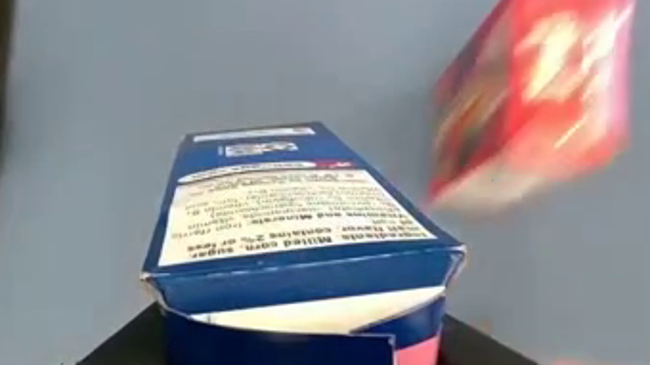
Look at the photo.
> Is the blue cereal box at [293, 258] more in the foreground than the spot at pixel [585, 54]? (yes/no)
yes
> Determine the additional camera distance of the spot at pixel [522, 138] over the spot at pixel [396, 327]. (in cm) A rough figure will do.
around 18 centimetres
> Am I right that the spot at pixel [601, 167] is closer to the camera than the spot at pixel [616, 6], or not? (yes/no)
no
